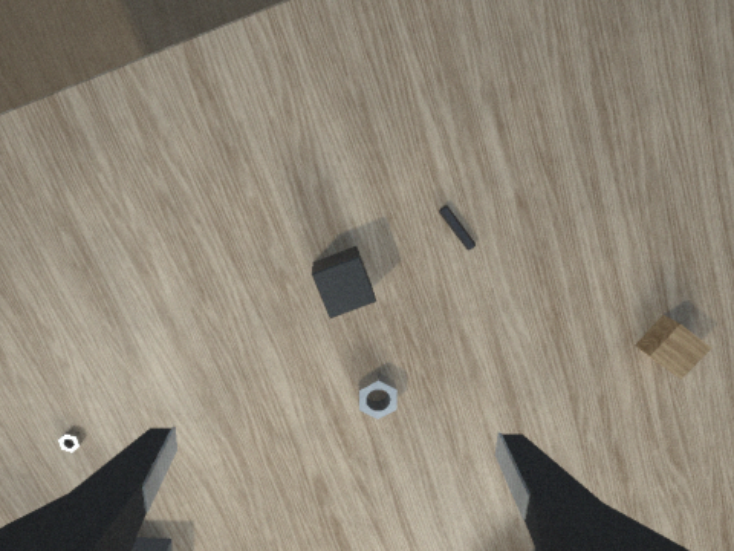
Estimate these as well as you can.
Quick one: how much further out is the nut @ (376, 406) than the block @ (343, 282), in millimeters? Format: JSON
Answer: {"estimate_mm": 64}
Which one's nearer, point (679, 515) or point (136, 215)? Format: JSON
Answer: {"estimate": "point (136, 215)"}
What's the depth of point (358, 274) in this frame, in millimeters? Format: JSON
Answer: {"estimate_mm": 390}
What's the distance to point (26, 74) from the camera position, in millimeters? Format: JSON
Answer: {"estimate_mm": 1002}
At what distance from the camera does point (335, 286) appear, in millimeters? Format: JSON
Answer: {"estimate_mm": 391}
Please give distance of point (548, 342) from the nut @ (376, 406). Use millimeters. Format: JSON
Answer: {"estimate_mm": 159}
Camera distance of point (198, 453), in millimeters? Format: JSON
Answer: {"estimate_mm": 465}
